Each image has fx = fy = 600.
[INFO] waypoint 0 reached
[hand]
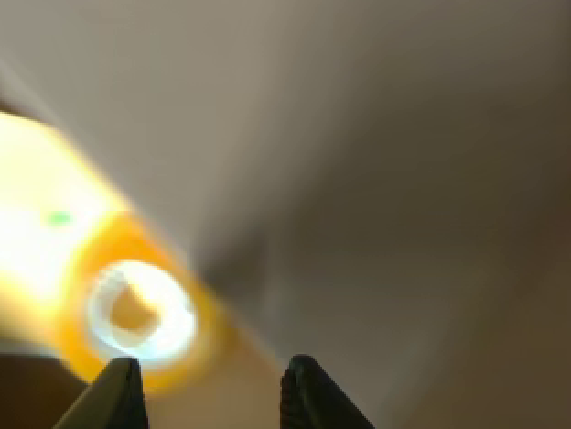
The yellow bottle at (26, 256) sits 0.18 metres from the camera.
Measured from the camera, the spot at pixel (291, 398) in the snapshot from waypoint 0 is 0.09 metres away.
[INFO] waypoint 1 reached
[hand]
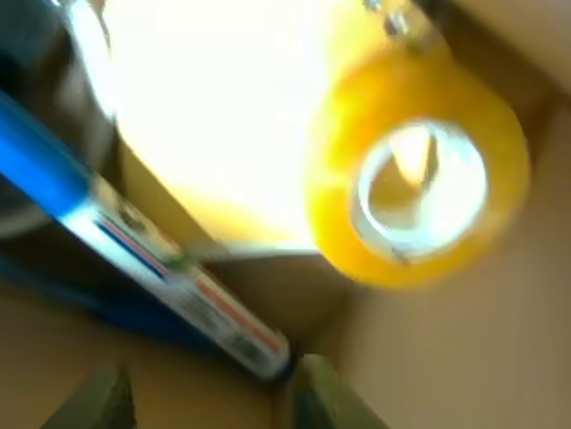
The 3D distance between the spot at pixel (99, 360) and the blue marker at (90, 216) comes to 0.05 metres.
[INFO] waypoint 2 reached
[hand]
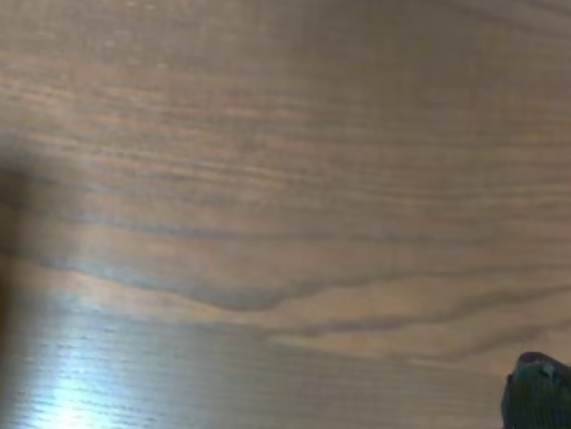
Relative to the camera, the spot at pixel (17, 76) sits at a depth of 0.29 metres.
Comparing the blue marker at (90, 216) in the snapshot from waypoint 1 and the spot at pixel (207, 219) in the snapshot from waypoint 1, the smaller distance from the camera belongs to the blue marker at (90, 216) in the snapshot from waypoint 1.
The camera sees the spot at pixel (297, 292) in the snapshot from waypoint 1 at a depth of 0.20 metres.
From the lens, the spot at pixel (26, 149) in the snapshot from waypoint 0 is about 0.17 metres away.
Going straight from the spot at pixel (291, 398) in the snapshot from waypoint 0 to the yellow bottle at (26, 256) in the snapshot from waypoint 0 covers 0.12 metres.
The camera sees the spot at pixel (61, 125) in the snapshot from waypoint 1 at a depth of 0.16 metres.
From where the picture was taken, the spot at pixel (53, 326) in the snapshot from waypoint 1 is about 0.17 metres away.
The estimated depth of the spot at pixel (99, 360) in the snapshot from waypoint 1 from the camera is 0.17 metres.
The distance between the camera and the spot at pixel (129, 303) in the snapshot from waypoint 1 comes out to 0.19 metres.
